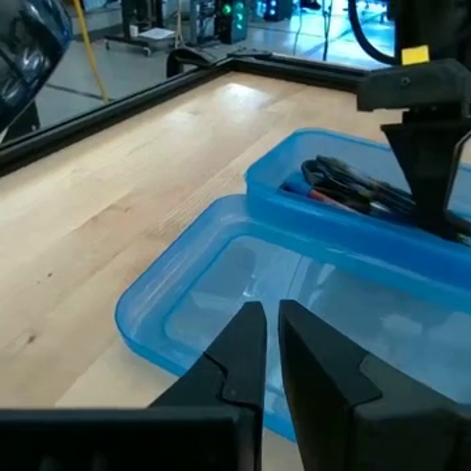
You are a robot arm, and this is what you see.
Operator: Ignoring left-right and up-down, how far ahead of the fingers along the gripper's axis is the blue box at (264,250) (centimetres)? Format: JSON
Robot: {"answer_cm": 18.7}
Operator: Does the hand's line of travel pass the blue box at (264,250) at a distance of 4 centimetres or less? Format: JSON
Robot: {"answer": false}
